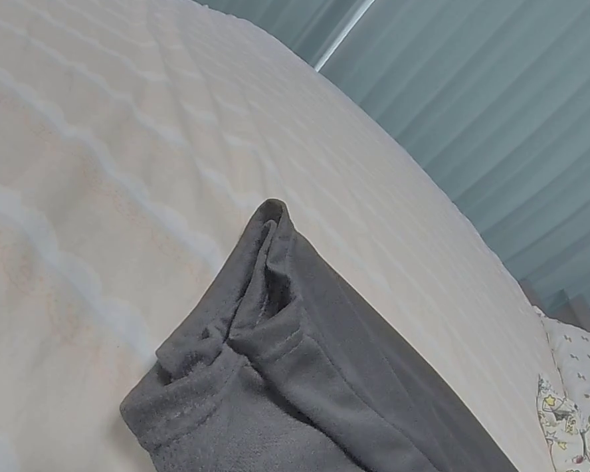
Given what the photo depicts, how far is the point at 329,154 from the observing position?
0.526 m

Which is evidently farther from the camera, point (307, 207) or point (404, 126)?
point (404, 126)

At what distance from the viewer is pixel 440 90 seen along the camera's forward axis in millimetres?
1533

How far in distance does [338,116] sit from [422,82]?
92.4cm

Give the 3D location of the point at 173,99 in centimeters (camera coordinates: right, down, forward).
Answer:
(-10.6, -13.4, 31.6)

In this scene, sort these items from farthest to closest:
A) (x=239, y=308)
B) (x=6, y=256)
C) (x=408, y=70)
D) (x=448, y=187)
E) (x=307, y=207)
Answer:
(x=448, y=187) > (x=408, y=70) > (x=307, y=207) > (x=239, y=308) > (x=6, y=256)

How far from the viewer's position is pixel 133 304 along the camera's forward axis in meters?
0.138

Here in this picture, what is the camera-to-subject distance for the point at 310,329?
0.641 feet

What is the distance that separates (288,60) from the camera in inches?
41.08

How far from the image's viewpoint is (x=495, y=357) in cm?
51.7

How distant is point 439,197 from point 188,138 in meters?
1.003

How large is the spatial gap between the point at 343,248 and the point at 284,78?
0.548 meters

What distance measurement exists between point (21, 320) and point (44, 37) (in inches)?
12.55

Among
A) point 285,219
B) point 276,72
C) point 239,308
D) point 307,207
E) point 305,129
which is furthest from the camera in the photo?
point 276,72

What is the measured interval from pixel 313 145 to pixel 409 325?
280 millimetres

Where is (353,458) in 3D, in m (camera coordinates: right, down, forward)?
(0.038, 0.114, 0.163)

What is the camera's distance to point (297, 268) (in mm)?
224

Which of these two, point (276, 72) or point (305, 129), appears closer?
point (305, 129)

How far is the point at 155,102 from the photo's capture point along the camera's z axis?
291mm

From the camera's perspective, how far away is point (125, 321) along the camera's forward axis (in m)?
0.130

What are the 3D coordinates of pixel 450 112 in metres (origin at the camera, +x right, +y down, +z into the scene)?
(0.690, -0.554, 1.557)

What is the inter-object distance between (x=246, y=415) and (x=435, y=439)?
0.170 meters

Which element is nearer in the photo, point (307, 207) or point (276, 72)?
point (307, 207)
